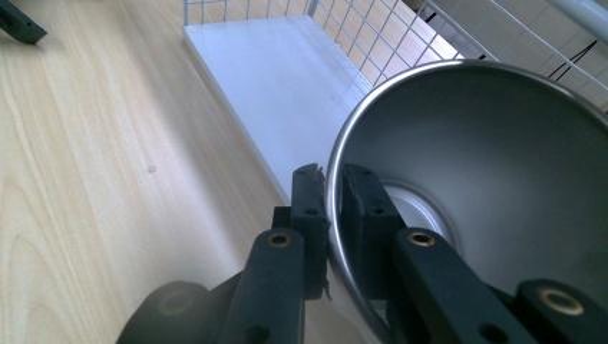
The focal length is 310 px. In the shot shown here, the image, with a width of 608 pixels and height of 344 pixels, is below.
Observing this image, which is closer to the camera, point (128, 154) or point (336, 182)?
point (336, 182)

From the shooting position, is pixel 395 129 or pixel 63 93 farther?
pixel 63 93

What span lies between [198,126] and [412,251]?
0.23 metres

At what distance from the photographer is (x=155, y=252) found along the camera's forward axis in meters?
0.20

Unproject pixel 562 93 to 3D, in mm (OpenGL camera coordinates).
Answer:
(93, 28, -111)

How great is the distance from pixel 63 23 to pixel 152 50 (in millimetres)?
80

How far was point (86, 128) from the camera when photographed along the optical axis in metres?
0.23

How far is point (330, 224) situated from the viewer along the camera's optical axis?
0.275ft

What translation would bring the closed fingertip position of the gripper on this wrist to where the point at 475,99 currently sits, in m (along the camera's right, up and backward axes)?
(0.064, 0.037, -0.019)

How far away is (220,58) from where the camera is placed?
11.45 inches

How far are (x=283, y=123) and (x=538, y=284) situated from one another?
225 mm

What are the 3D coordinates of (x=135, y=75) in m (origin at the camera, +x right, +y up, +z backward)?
(-0.147, 0.085, -0.272)

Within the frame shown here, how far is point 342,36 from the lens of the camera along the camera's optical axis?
381 mm

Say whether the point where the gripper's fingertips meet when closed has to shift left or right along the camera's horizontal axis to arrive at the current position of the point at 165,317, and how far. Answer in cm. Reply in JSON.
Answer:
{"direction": "left", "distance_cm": 3.2}

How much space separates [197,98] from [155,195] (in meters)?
0.10

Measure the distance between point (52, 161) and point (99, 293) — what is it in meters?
0.10

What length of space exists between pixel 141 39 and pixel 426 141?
28.3 cm

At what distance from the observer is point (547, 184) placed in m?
0.13

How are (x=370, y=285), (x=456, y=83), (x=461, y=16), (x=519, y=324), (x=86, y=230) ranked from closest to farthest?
(x=519, y=324) → (x=370, y=285) → (x=456, y=83) → (x=86, y=230) → (x=461, y=16)

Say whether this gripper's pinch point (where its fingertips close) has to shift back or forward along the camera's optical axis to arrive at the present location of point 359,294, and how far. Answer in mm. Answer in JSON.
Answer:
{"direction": "back", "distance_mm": 38}

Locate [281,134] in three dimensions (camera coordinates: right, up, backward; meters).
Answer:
(-0.018, 0.031, -0.260)

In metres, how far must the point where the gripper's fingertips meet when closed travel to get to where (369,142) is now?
0.05

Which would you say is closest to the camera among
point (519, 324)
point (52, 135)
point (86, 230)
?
point (519, 324)

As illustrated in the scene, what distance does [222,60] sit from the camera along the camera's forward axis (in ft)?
0.95

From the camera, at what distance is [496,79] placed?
12.0 centimetres

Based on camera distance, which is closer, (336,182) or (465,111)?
(336,182)

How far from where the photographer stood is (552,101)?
11.5 cm
